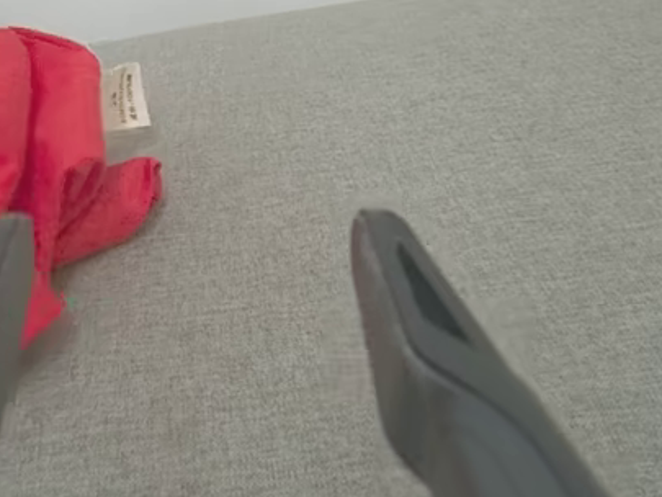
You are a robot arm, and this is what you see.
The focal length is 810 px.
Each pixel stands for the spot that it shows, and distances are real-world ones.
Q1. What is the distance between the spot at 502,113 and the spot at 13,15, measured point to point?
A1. 0.417 m.

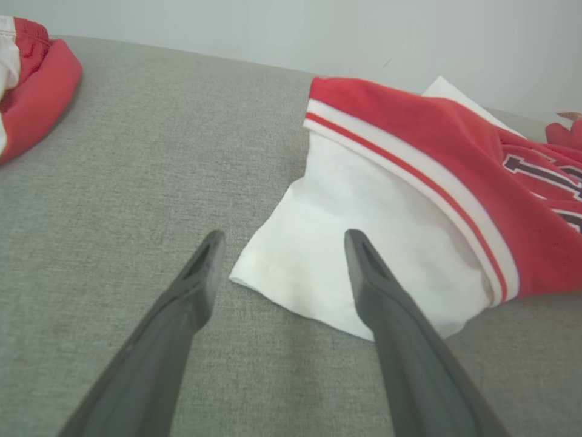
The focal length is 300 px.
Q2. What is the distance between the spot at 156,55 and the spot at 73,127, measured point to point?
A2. 0.174 m.

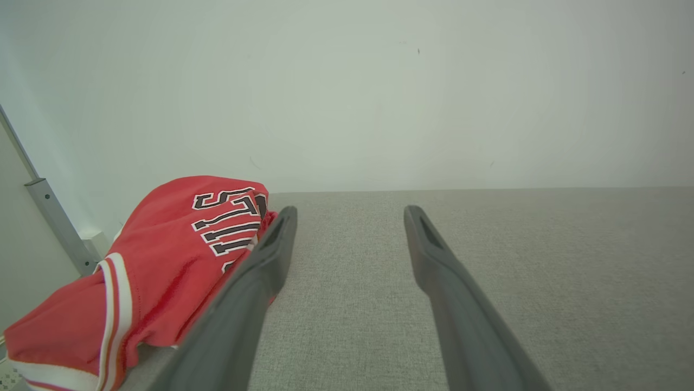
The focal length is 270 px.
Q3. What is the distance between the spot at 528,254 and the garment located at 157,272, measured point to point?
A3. 0.374 m.

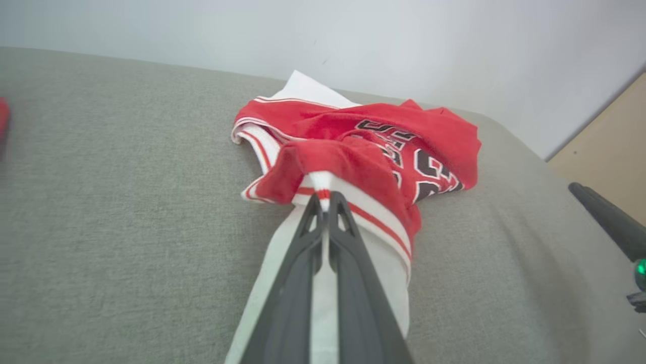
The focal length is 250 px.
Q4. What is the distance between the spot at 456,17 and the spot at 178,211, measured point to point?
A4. 0.719 m.

